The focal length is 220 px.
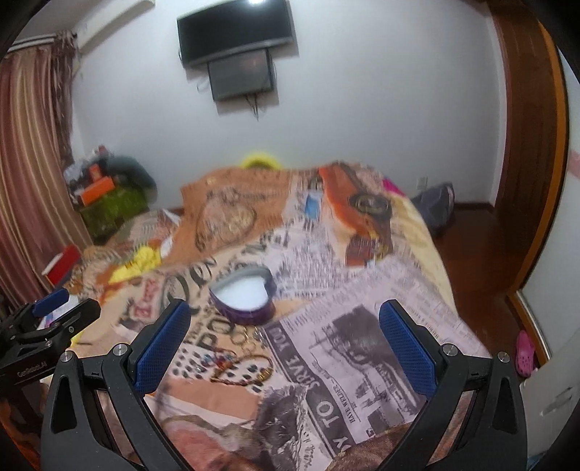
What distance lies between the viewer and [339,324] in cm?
26.9

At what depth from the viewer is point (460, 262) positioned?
3.498ft

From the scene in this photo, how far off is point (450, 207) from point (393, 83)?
917mm

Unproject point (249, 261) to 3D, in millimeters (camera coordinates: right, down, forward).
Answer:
(-61, 40, 407)

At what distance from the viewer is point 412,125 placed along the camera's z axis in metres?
1.210

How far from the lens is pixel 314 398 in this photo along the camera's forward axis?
6.85 inches

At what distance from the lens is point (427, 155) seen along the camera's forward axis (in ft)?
4.306

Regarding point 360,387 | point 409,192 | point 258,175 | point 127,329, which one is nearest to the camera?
point 360,387

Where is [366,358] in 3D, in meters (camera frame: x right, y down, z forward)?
(0.095, 0.135, 0.216)

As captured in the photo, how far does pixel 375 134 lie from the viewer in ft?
4.245

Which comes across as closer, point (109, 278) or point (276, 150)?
point (109, 278)

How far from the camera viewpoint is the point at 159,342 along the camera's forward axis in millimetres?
74

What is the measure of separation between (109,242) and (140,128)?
958 mm

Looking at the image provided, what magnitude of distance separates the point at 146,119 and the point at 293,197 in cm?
147.0

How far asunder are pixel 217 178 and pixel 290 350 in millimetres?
673

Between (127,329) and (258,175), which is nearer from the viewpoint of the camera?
(127,329)

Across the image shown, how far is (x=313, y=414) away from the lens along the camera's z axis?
159 mm

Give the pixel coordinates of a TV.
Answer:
[236, 32]
